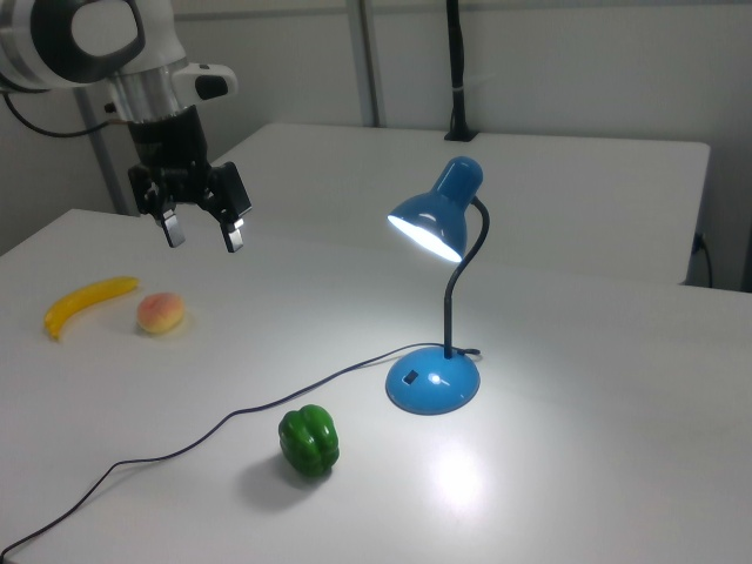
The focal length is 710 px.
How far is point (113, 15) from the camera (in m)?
0.647
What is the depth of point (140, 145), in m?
0.764
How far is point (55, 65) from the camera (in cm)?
62.6
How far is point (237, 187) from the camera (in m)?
0.789
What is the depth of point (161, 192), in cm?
81.5
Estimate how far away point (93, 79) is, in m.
0.658
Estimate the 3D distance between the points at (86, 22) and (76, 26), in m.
0.010
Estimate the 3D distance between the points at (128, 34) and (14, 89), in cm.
13.2
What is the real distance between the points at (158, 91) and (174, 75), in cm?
2.3
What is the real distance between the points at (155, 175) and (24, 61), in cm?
20.6
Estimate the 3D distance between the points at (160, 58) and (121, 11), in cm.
6.9
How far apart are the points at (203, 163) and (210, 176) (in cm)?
1.7
